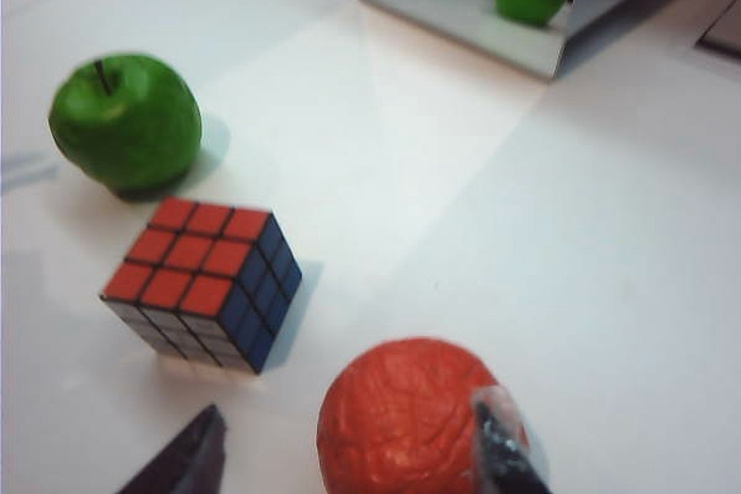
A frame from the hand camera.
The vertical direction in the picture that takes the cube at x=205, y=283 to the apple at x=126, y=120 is up.
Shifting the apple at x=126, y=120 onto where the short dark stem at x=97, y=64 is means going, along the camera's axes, 2.2 cm to the left, 3.3 cm up and 1.3 cm forward.
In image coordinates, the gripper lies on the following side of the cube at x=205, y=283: right.
